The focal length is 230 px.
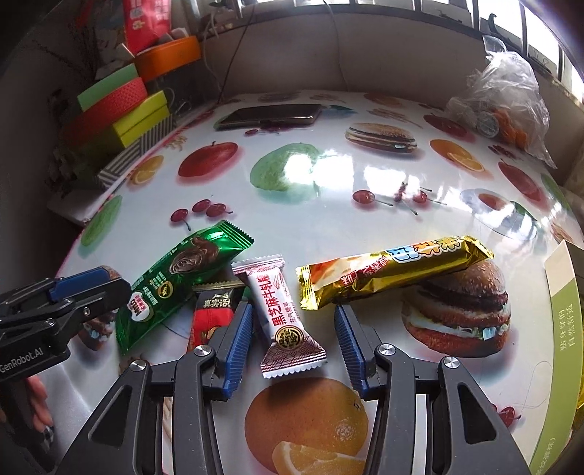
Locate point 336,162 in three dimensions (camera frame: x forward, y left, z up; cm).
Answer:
(21.5, -4.7, 8.8)

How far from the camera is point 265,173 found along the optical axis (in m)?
0.220

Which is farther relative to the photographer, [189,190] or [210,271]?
[189,190]

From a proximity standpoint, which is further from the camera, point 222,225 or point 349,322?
point 222,225

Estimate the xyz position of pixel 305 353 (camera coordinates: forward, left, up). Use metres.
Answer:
(0.106, -0.007, -0.053)

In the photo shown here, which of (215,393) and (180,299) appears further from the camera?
(180,299)

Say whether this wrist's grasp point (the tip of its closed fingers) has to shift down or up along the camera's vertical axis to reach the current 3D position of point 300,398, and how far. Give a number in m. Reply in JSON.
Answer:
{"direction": "down", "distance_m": 0.043}

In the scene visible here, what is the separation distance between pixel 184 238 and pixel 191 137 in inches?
9.78

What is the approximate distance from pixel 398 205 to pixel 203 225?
169 mm

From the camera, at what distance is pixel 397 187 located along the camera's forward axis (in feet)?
0.601

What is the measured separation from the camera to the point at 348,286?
0.115 m

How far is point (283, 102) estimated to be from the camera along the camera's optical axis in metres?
0.364

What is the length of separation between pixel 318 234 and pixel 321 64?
0.456 m

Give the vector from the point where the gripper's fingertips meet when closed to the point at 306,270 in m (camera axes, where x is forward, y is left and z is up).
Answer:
(0.009, -0.008, 0.023)

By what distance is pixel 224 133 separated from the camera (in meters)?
0.307

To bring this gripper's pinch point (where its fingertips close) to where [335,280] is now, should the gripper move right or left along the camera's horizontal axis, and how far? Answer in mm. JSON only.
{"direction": "right", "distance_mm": 23}

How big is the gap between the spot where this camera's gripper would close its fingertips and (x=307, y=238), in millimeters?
56

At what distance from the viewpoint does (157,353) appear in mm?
123

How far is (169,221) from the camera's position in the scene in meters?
0.199

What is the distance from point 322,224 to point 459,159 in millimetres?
210

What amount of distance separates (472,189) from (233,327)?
248 millimetres

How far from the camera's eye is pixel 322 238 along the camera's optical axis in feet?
0.528

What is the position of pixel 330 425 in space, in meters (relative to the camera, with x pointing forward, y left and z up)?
(0.089, -0.021, -0.092)

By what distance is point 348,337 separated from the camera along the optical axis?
0.088m

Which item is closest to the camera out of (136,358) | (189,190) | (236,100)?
(136,358)

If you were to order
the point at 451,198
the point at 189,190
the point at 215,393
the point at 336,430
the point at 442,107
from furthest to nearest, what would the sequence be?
1. the point at 442,107
2. the point at 189,190
3. the point at 451,198
4. the point at 336,430
5. the point at 215,393

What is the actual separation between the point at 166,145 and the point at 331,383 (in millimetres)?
422
